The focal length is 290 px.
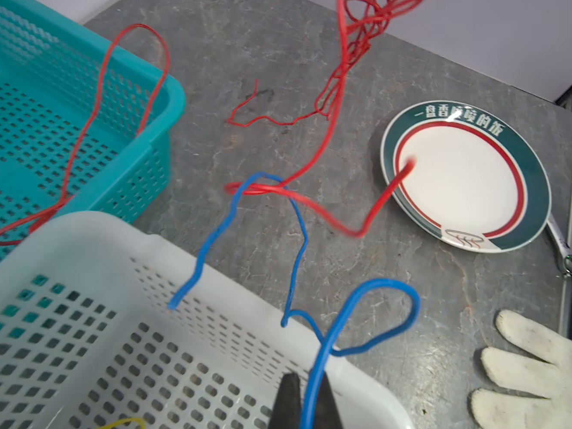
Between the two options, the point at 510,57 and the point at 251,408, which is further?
the point at 510,57

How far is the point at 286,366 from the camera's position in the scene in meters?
0.18

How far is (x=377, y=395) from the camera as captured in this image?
15.7cm

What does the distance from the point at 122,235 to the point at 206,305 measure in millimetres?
69

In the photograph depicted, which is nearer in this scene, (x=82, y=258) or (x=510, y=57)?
(x=82, y=258)

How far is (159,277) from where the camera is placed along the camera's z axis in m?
0.20

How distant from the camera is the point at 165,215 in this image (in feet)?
1.05

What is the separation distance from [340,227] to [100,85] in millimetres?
257

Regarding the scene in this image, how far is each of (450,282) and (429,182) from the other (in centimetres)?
11.3

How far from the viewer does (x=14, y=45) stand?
351mm

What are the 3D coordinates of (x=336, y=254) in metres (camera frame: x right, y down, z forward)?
(0.054, 0.039, 0.306)

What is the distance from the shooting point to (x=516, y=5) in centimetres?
42.1

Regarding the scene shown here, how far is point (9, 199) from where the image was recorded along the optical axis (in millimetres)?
322

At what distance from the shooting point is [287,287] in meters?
0.29

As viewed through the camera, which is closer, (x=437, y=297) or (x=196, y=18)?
(x=437, y=297)

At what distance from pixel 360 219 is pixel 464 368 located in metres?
0.17

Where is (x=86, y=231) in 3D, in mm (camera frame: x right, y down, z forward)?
(-128, 11, 193)

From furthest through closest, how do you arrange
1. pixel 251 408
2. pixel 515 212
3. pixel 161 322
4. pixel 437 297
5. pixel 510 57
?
1. pixel 510 57
2. pixel 515 212
3. pixel 437 297
4. pixel 161 322
5. pixel 251 408

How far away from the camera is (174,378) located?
248 mm

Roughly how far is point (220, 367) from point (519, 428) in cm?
26.2

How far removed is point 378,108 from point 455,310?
259 mm

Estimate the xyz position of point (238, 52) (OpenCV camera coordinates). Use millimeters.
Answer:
(-68, -222, 440)

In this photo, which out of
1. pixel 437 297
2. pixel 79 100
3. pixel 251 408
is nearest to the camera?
pixel 251 408
